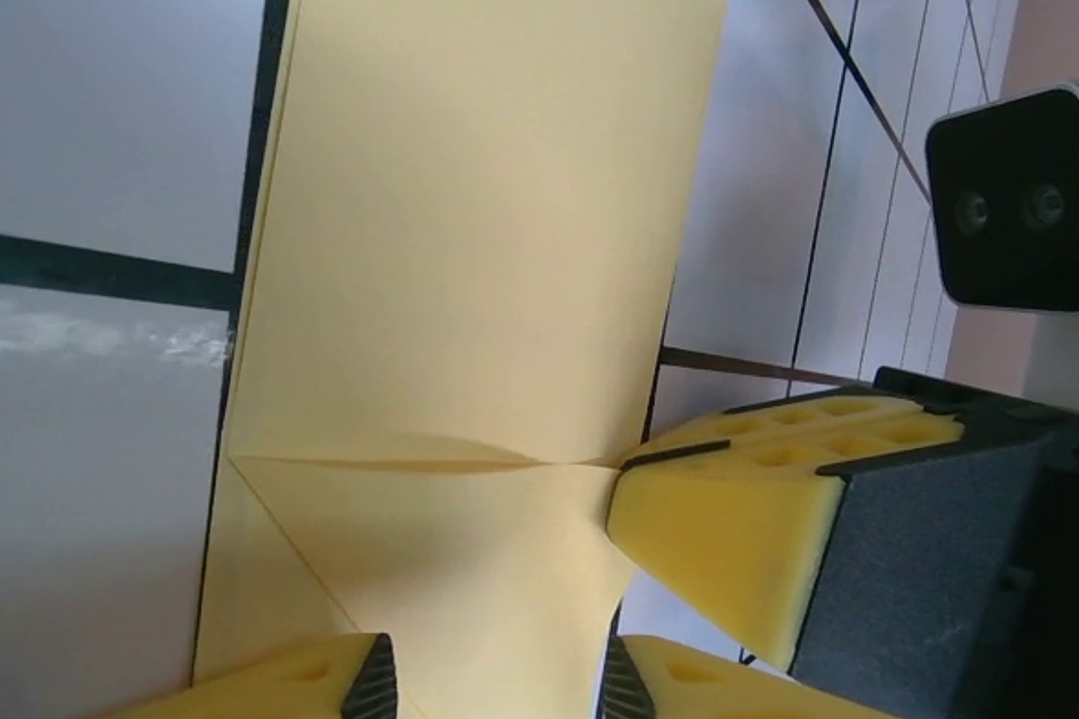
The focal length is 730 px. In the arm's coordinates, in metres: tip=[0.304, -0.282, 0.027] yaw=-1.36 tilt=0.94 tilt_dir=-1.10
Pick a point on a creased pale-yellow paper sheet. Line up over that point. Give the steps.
Creased pale-yellow paper sheet: pixel (487, 123)
Going straight down, the gripper lands at: (401, 622)
Error right in the picture ≈ 0.019 m
Error up in the picture ≈ 0.070 m
Picture right, in the arm's axes = (cos(yaw), sin(yaw)) = (cos(-1.36), sin(-1.36)) = (0.209, -0.978)
Picture up, in the arm's axes = (-sin(yaw), cos(yaw)) = (0.978, 0.209)
Move = error right × picture right + error up × picture up = 0.019 × (0.209, -0.978) + 0.070 × (0.978, 0.209) = (0.072, -0.004) m
Goal = tip + move = (0.304, -0.282) + (0.072, -0.004) = (0.376, -0.286) m
Distance to move = √(0.072² + (-0.004)²) = 0.072 m
Lined up to begin with (within 0.02 m)? 0.072 ≥ 0.02, so no
